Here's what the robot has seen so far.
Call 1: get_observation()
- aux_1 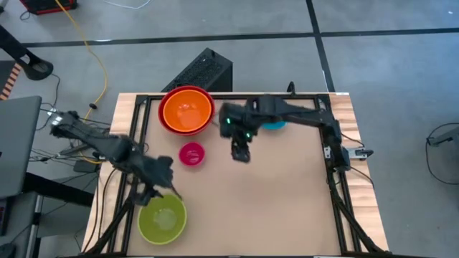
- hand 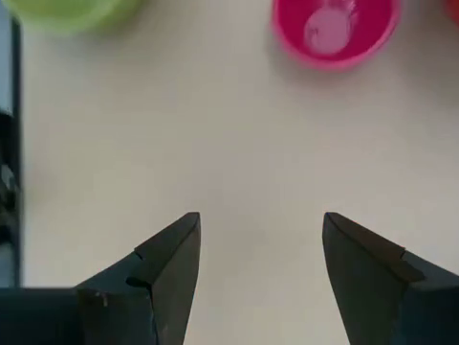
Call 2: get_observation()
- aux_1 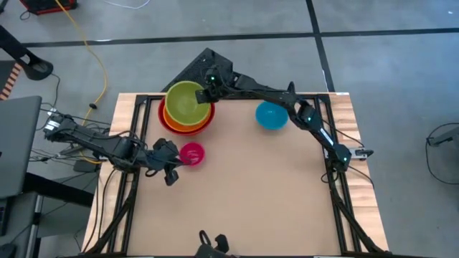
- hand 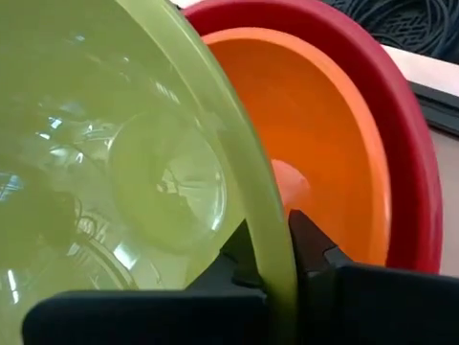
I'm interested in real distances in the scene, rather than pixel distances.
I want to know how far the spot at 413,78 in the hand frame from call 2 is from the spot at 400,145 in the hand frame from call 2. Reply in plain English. 0.121 meters or so.
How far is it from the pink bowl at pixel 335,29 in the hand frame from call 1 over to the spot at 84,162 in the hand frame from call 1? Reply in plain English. About 0.357 meters apart.
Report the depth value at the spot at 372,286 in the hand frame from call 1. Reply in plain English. The spot at 372,286 in the hand frame from call 1 sits about 0.074 meters away.
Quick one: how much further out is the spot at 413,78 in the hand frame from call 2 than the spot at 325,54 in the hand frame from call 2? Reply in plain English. Depth difference is 0.069 meters.
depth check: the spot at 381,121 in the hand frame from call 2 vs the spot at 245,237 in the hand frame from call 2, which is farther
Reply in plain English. The spot at 381,121 in the hand frame from call 2 is the more distant one.
